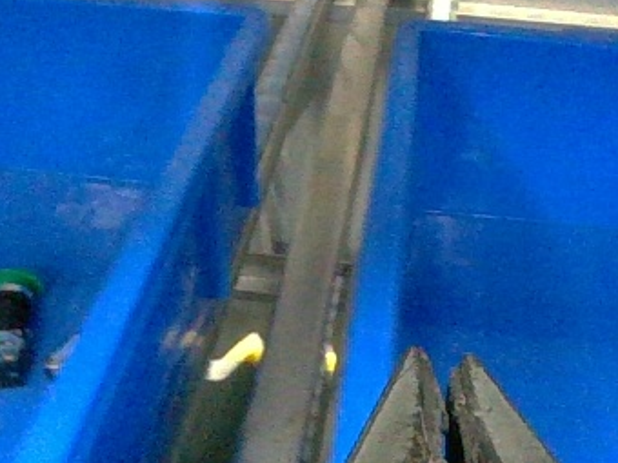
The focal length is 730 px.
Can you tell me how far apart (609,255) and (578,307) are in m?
0.068

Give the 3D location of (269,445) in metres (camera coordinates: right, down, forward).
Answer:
(-0.021, 0.118, 0.405)

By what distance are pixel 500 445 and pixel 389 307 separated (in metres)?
0.245

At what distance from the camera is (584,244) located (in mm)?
574

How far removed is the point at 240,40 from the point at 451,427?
0.449 meters

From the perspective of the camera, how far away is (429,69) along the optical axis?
0.536 m

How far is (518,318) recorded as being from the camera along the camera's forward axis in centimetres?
52.1

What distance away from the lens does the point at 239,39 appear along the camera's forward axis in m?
0.506

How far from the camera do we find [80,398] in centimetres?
27.2

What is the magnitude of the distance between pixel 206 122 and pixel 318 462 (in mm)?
202

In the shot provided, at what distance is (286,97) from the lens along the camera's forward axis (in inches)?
26.86

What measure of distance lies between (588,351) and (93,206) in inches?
15.84

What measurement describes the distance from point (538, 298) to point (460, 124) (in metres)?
0.146

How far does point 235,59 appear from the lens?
482 mm

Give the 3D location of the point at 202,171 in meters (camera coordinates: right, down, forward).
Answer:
(-0.058, -0.033, 0.406)

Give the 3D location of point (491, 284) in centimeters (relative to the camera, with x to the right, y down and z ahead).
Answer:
(14.0, 4.0, 54.6)

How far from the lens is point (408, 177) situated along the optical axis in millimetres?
404

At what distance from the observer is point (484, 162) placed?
57.0 cm
